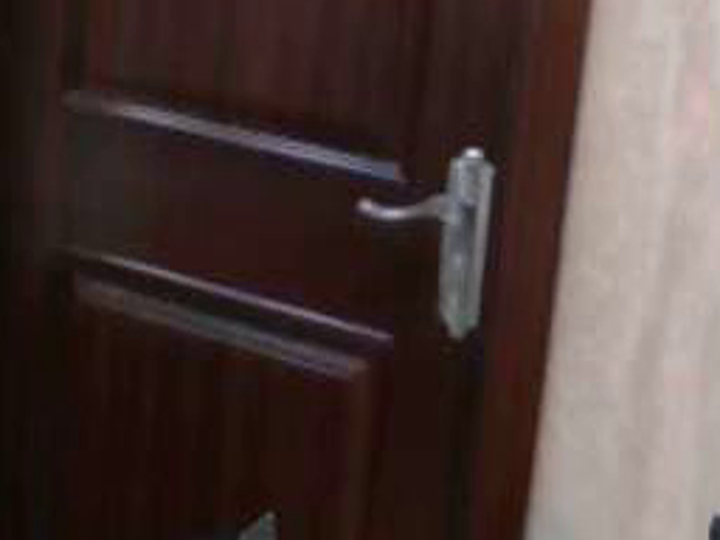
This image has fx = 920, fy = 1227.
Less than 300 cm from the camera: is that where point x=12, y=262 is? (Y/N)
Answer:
Y.
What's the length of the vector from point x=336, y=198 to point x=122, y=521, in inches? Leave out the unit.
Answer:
16.1
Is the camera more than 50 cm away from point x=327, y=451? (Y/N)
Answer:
Y.
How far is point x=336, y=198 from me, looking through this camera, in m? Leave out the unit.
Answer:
1.003
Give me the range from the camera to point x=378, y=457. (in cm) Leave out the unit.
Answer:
101.1
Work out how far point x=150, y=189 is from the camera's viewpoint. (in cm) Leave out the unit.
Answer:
108.2
